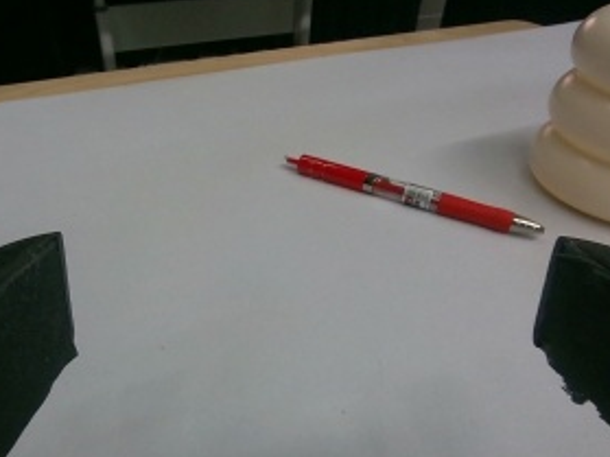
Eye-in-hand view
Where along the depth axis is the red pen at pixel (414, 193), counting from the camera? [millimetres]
276 mm

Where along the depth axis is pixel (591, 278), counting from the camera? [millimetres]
81 mm

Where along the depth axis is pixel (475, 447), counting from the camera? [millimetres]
168 mm

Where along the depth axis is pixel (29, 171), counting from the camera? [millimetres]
282 mm

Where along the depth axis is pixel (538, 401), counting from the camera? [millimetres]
184 mm

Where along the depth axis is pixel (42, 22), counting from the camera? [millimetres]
1528 mm

